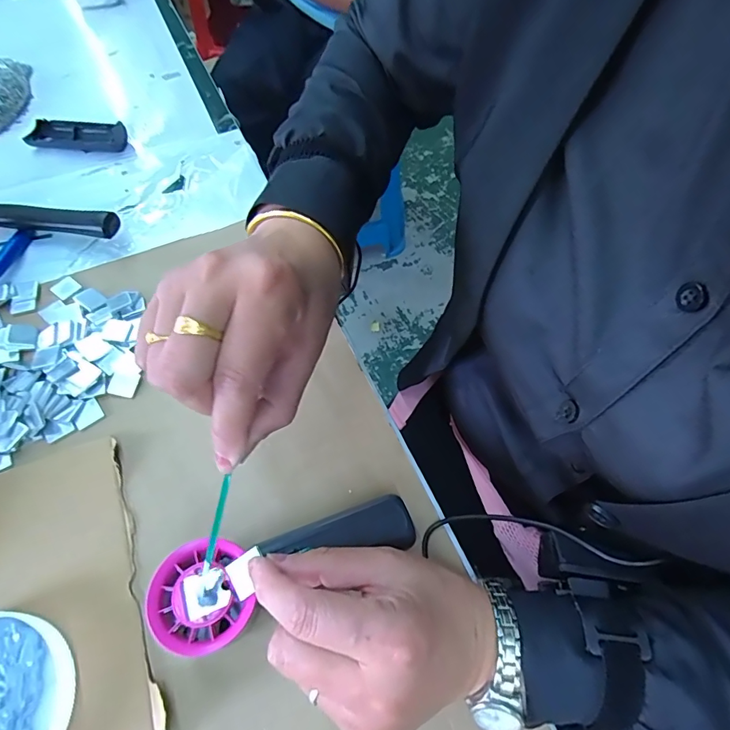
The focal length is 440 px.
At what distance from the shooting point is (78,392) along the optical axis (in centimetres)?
34.5

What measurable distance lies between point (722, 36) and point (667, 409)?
128mm

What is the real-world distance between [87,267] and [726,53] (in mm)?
468

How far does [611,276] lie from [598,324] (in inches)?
0.82

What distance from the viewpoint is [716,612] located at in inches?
9.74

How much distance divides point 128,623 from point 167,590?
6.0 centimetres

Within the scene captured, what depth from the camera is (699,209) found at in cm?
15.4

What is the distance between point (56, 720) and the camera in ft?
0.821

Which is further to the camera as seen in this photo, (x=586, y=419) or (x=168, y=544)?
(x=168, y=544)

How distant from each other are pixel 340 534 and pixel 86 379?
0.773 feet

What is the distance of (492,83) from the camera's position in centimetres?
21.8

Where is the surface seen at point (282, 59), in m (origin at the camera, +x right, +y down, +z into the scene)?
(-0.147, -0.544, 0.786)

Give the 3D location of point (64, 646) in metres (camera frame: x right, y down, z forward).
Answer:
(-0.183, 0.171, 0.269)

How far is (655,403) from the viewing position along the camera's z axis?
0.184 m

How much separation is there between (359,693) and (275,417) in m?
0.128

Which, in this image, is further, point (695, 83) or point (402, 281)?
point (402, 281)

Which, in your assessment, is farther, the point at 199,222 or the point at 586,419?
the point at 199,222

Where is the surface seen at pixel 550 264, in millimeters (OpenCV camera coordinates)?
(87, -47, 206)

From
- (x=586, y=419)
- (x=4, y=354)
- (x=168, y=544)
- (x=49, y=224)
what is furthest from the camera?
(x=49, y=224)

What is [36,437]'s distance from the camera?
33.1 centimetres

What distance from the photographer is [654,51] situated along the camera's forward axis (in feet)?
0.497

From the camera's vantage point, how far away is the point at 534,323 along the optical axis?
0.712ft

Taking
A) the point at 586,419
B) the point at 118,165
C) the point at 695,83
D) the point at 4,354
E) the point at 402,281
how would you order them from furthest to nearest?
the point at 402,281
the point at 118,165
the point at 4,354
the point at 586,419
the point at 695,83
